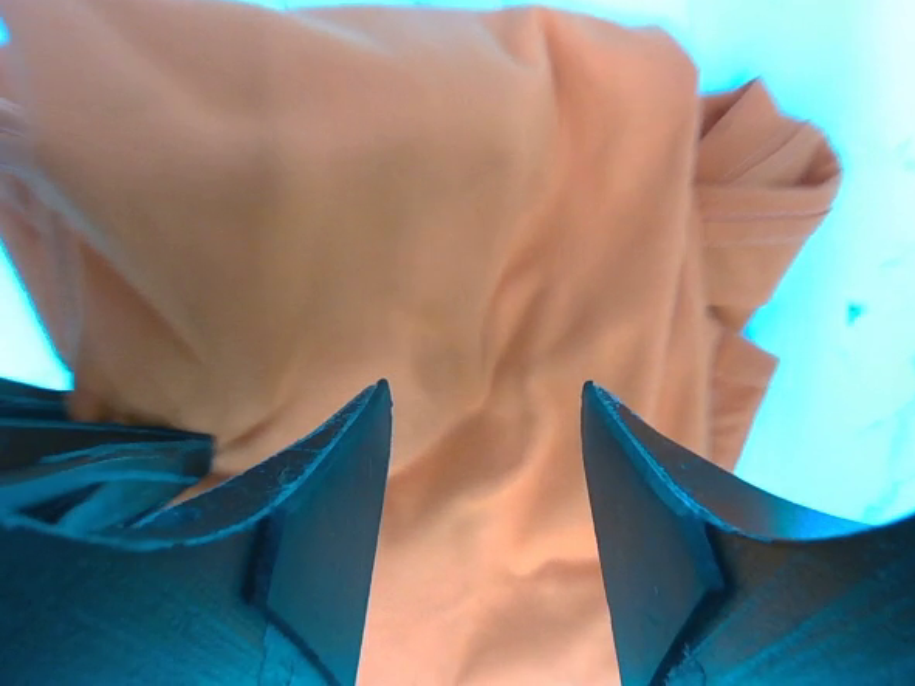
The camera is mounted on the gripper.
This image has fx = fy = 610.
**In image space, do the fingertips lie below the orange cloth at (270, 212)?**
yes

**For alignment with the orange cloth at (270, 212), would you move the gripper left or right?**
left

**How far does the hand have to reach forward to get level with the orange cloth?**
56 mm

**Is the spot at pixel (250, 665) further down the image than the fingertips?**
yes

